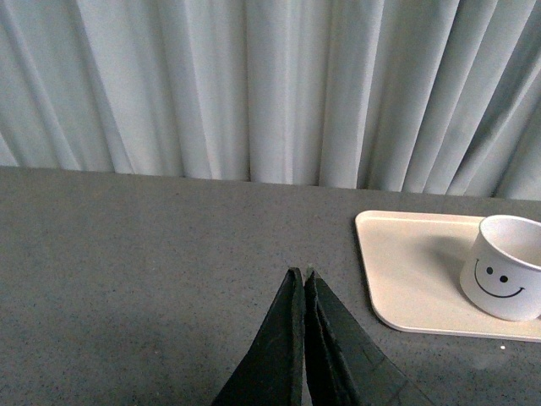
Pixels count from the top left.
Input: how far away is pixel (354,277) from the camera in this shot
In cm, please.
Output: 43.0 cm
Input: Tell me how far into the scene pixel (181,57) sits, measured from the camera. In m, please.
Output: 0.518 m
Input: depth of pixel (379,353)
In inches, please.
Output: 2.6 in
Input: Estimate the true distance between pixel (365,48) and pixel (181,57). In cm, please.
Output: 27.7 cm
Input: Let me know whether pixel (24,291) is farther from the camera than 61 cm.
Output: Nope
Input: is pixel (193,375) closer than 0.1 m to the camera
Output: Nope
